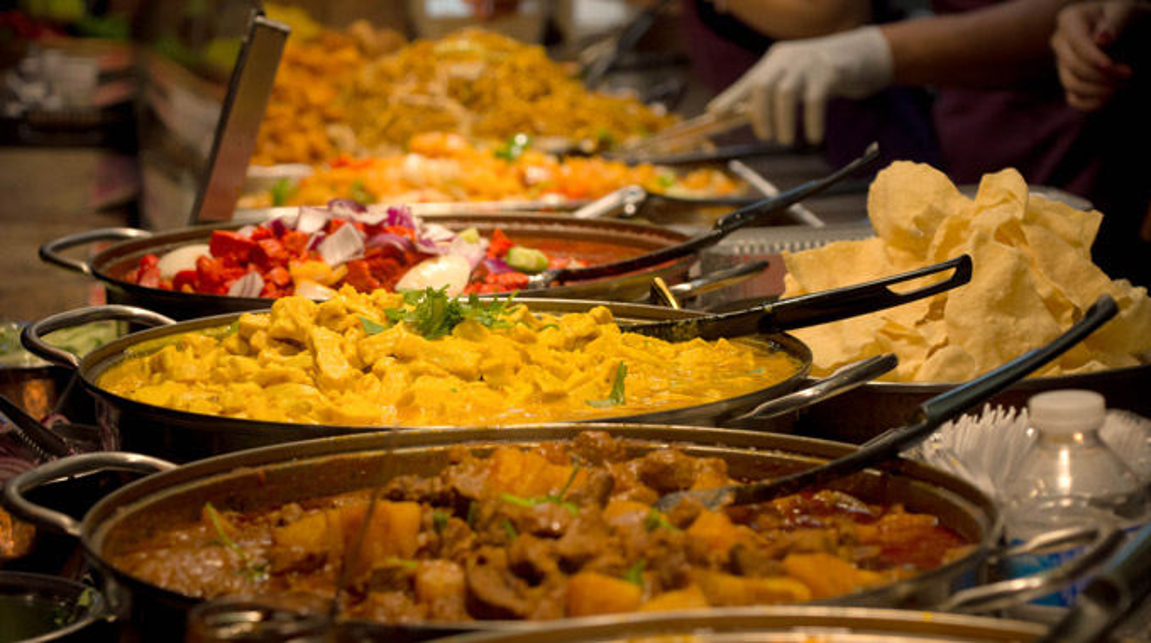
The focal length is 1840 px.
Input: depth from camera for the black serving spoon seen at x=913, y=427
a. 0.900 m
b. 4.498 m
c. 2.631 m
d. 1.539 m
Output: a. 0.900 m
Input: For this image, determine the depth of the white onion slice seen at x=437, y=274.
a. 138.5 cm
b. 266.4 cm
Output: a. 138.5 cm
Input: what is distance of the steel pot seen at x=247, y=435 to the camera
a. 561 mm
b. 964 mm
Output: b. 964 mm
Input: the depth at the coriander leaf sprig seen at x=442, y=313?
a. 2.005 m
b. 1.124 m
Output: b. 1.124 m
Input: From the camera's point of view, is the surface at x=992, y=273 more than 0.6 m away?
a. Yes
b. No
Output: a. Yes
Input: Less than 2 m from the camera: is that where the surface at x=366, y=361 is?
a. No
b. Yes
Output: b. Yes
